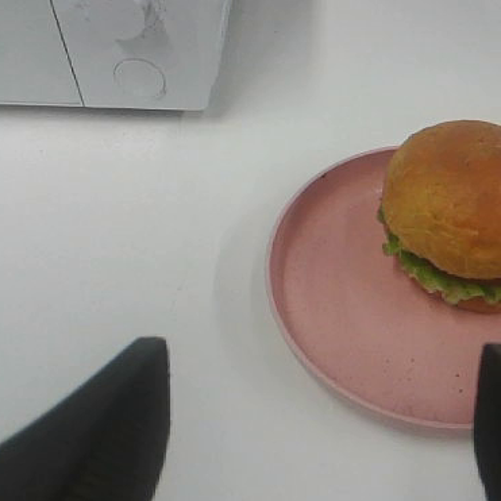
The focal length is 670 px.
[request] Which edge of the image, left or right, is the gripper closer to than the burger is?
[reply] left
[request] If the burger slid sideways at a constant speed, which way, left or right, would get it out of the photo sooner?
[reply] right
